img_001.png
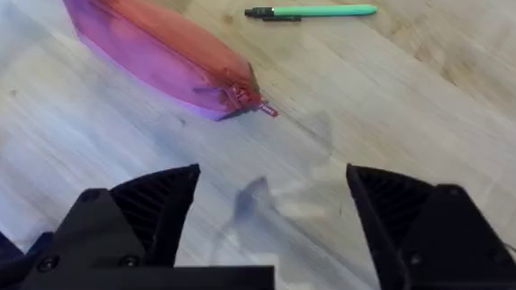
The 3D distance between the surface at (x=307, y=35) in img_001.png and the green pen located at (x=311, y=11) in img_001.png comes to 2.5 cm.
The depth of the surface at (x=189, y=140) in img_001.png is 38.2 cm.
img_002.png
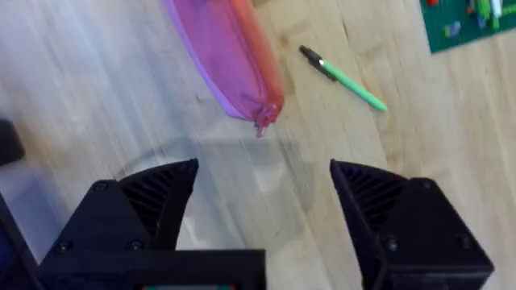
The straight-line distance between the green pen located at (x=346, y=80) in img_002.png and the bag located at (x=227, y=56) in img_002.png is 17.5 cm.
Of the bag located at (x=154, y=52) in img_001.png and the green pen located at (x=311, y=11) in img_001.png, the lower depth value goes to the bag.
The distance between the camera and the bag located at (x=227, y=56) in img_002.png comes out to 28.8 cm.
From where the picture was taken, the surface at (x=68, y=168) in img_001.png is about 40.1 cm away.
